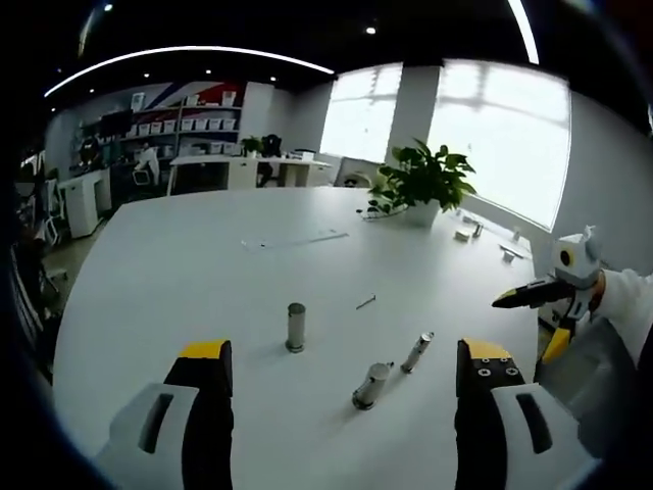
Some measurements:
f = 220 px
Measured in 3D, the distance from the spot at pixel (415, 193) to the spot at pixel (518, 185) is 1.89 meters.
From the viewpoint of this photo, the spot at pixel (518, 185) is 1.66 meters away.
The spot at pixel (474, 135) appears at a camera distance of 1.90 meters.
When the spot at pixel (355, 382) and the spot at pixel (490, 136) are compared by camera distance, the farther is the spot at pixel (490, 136).
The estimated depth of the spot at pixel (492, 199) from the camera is 1.94 meters.
